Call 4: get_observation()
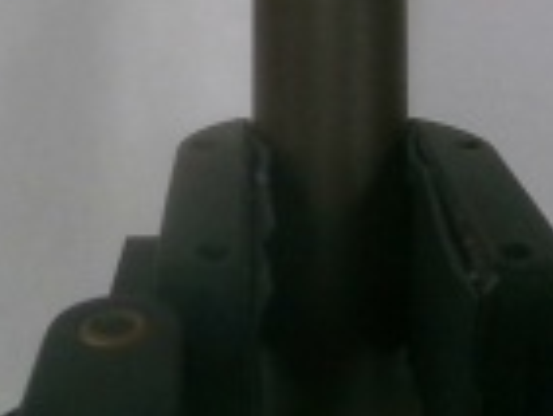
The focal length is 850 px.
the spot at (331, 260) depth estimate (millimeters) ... 83
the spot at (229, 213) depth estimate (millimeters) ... 74
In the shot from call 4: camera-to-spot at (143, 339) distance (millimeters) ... 63
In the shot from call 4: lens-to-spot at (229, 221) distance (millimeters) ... 73
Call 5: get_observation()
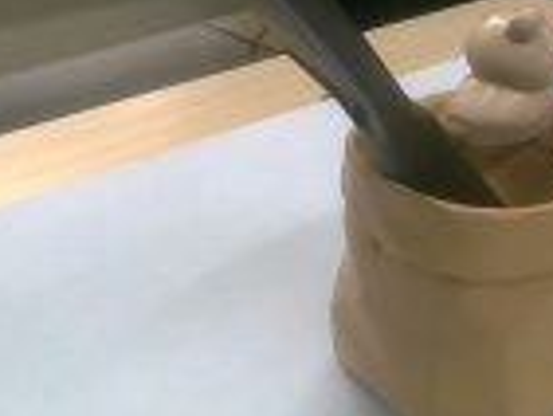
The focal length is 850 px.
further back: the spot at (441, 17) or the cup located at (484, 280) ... spot at (441, 17)
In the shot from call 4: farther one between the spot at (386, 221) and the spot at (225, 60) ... spot at (225, 60)
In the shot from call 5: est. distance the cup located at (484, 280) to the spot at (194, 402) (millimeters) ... 94
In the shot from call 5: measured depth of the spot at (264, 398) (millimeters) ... 250
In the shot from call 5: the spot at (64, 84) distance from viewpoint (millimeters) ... 1829
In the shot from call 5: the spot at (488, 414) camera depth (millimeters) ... 223
